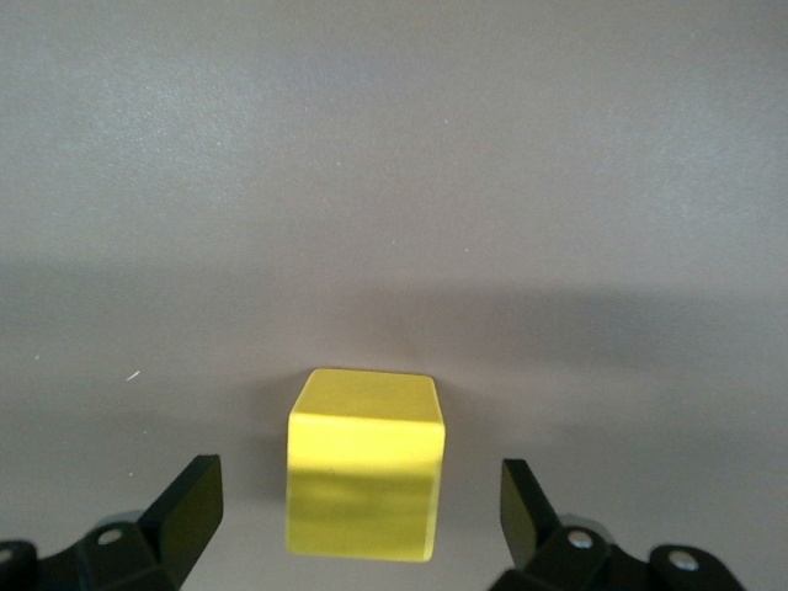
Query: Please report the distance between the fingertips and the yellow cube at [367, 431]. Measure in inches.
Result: Roughly 0.8 in.
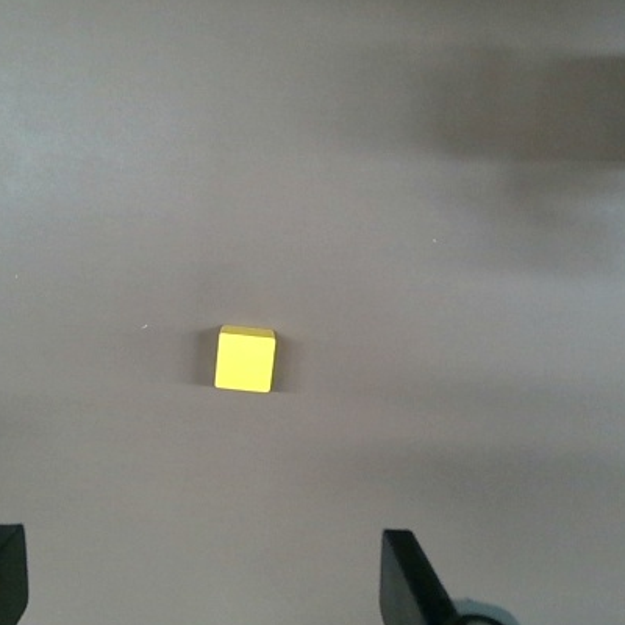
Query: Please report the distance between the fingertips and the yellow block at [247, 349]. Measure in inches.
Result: Roughly 14.7 in.
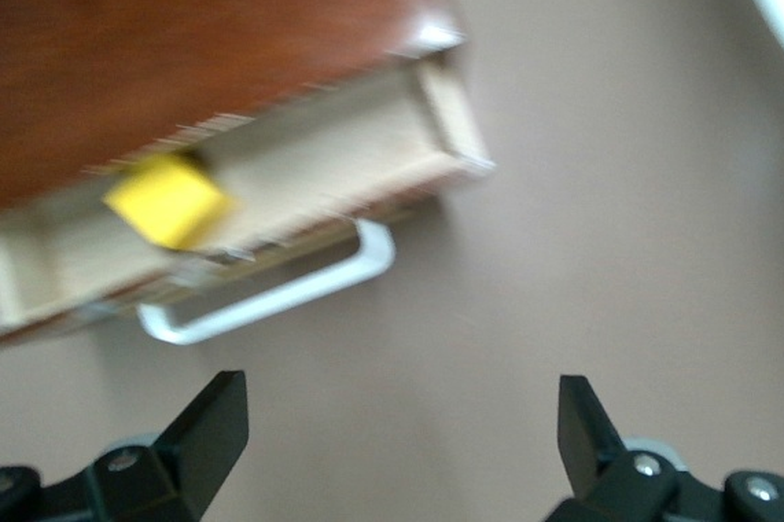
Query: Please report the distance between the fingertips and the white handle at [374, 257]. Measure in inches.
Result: Roughly 9.1 in.
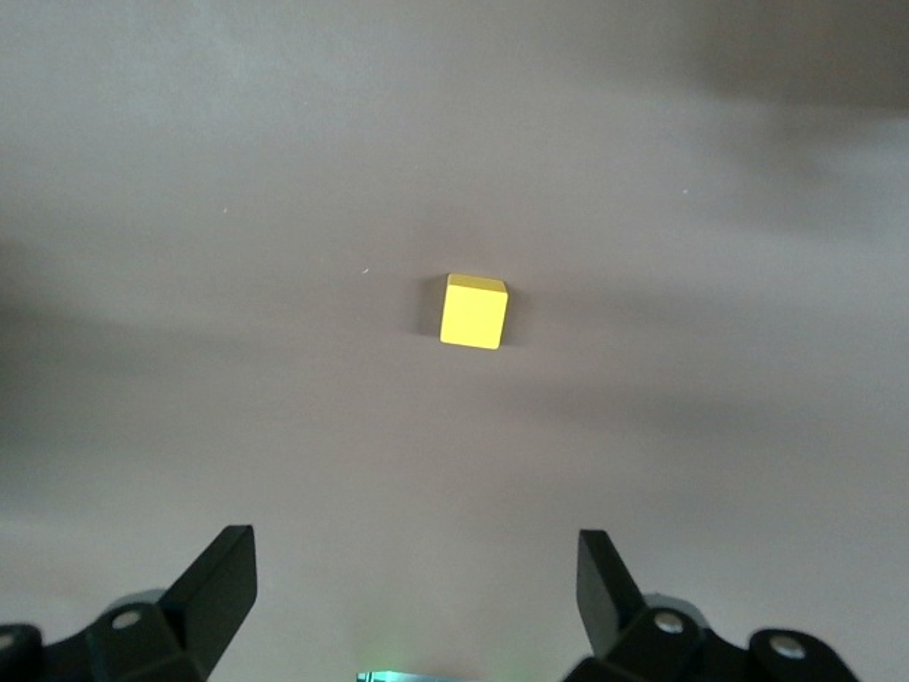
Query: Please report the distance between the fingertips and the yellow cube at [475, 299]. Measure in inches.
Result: Roughly 12.0 in.
